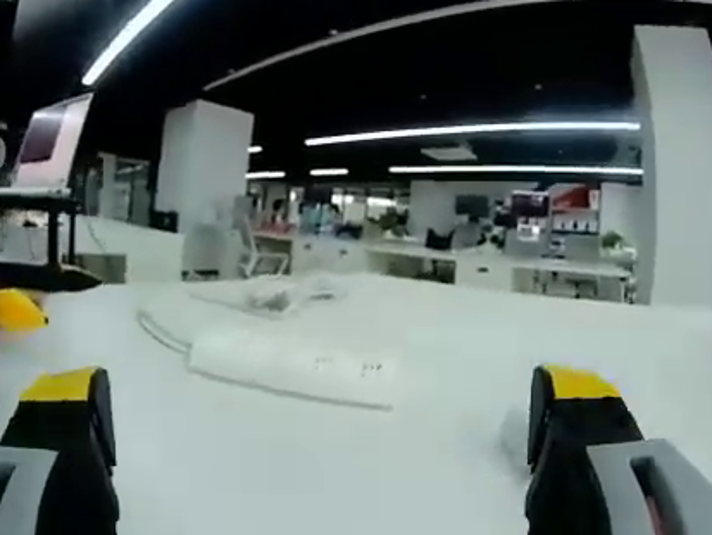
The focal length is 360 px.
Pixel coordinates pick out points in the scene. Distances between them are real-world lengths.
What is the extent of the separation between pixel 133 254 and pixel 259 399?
206.9 cm

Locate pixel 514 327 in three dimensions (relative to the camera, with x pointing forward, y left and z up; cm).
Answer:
(61.8, -28.9, -11.5)

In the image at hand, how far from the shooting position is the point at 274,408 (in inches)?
11.44

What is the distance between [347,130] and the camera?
4962 mm

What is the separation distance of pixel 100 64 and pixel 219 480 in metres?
4.693

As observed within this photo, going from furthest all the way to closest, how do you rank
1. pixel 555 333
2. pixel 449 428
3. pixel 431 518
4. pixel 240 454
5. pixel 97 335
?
pixel 555 333 → pixel 97 335 → pixel 449 428 → pixel 240 454 → pixel 431 518

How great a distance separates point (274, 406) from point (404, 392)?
0.125 m

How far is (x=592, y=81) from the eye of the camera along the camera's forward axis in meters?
2.931

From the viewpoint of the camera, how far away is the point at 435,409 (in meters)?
0.308

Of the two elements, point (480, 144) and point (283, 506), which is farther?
point (480, 144)

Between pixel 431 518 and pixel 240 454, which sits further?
pixel 240 454

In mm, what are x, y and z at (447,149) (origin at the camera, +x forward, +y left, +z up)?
(4971, -1350, 1670)

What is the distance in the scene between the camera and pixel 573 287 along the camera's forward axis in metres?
3.275

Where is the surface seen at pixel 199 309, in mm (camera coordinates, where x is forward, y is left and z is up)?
(570, 260, -77)

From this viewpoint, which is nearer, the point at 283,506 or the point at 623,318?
the point at 283,506

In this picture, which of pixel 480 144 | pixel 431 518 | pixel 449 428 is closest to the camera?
pixel 431 518

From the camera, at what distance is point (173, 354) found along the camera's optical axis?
14.44 inches

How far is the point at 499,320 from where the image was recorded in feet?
2.211

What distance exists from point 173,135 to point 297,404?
521.2 cm

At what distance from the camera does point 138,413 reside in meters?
0.236

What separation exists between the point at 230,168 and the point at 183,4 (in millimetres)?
2405

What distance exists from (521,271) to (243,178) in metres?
3.797

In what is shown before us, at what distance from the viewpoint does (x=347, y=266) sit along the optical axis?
3053 mm
